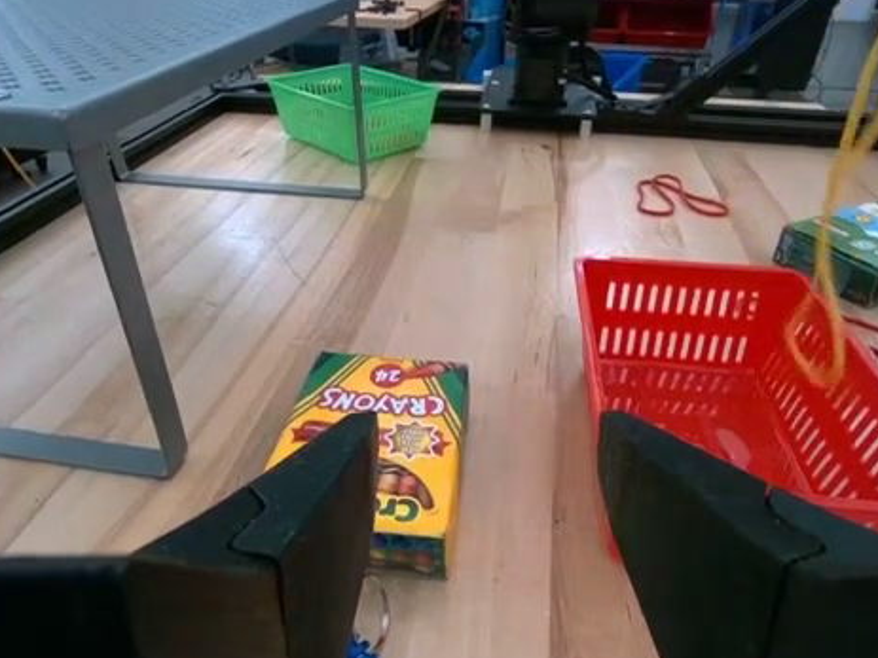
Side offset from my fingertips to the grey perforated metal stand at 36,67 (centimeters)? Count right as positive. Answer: -15.8
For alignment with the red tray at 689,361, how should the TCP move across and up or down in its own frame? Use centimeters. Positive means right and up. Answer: (12.4, -6.9)
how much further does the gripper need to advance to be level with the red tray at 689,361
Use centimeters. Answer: 20.6
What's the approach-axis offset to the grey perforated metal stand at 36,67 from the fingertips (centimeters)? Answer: 14.7
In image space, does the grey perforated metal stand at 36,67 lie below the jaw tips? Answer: no
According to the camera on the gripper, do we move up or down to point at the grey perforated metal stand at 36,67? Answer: up
